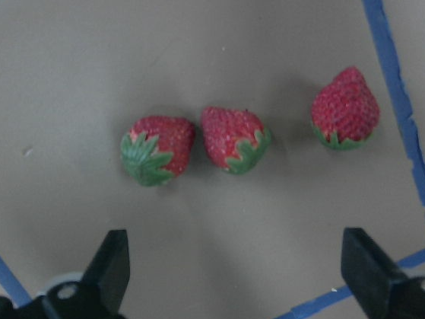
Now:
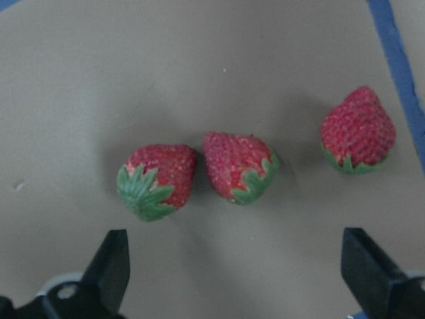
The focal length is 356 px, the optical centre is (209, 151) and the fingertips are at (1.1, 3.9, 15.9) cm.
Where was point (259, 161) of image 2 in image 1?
[252, 131]
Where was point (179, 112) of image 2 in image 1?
[180, 87]
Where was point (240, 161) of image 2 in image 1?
[234, 131]
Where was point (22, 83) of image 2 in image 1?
[34, 53]
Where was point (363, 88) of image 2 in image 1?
[350, 68]
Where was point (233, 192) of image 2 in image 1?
[228, 161]
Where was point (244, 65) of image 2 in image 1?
[242, 44]
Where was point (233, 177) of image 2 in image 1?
[227, 146]
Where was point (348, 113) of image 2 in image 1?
[336, 91]
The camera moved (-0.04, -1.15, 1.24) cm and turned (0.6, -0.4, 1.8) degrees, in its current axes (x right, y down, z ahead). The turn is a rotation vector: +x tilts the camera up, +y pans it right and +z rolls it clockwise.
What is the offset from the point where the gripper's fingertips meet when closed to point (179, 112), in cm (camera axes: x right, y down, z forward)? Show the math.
Same point in image 1: (180, 87)
Lens distortion: small
Without the rotation = (180, 87) rotated by (-0.6, 0.4, -1.8) degrees = (181, 92)
Parallax in y = 92 − 112 = -20 px
Pixels from centre = 92 − 151 = -59 px
Depth = (focal length × move down − pixels from centre × move ahead) / parallax = (356 × (-1.15) − (-59) × 1.24) / (-20) = (-409.4 − (-73.16)) / (-20) = -336.24 / (-20) = 16.8 cm
Right of the camera = (x − centre x) × depth / focal length = (179 − 209) × 16.8 / 356 = -1.4 cm
Down from the camera = (y − centre y) × depth / focal length = (112 − 151) × 16.8 / 356 = -1.8 cm
From the fingertips = (right, down, depth) − fingertips = (-1.4, -1.8, 16.8) − (1.1, 3.9, 15.9) = (-2.5, -5.7, 0.9) cm
Between the fingers? no
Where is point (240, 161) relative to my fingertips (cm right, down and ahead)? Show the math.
Same point in image 1: (234, 131)
Lens distortion: small
Without the rotation = (234, 131) rotated by (-0.6, 0.4, -1.8) degrees = (236, 134)
Parallax in y = 134 − 161 = -27 px
Pixels from centre = 134 − 151 = -17 px
Depth = (focal length × move down − pixels from centre × move ahead) / parallax = (356 × (-1.15) − (-17) × 1.24) / (-27) = (-409.4 − (-21.08)) / (-27) = -388.32 / (-27) = 14.4 cm
Right of the camera = (x − centre x) × depth / focal length = (240 − 209) × 14.4 / 356 = 1.3 cm
Down from the camera = (y − centre y) × depth / focal length = (161 − 151) × 14.4 / 356 = 0.4 cm
From the fingertips = (right, down, depth) − fingertips = (1.3, 0.4, 14.4) − (1.1, 3.9, 15.9) = (0.2, -3.5, -1.5) cm
Between the fingers? no
